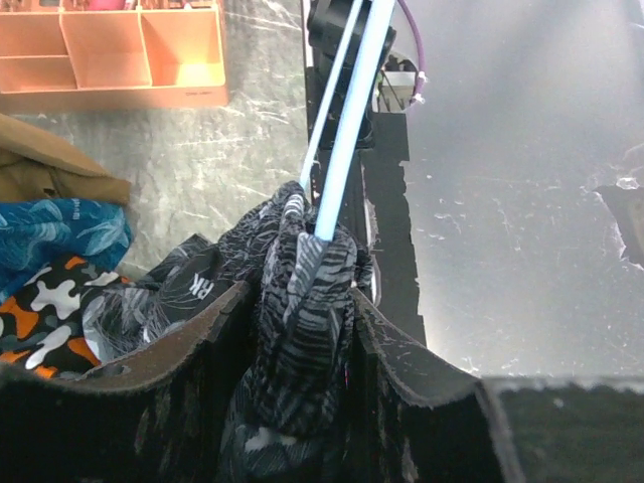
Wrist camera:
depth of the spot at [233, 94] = 0.54 meters.
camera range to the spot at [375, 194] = 0.52 meters.
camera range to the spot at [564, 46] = 0.61 meters.
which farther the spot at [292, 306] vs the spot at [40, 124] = The spot at [40, 124].
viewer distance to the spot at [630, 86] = 0.60 meters.
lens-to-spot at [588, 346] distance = 0.50 meters.
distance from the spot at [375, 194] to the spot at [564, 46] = 0.36 meters.
